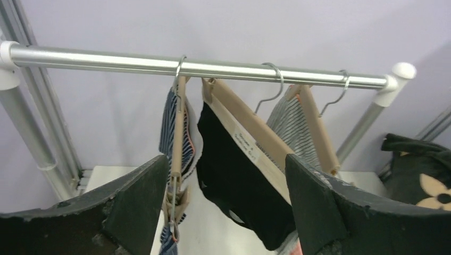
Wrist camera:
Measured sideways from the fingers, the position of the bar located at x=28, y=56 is 18.8 cm to the left.
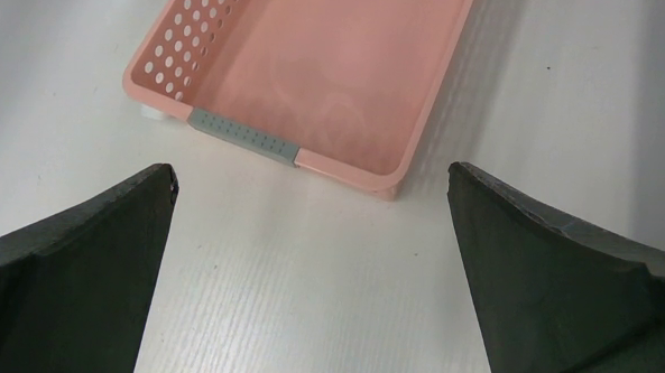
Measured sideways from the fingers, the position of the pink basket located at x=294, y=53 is 1.5 cm to the left.
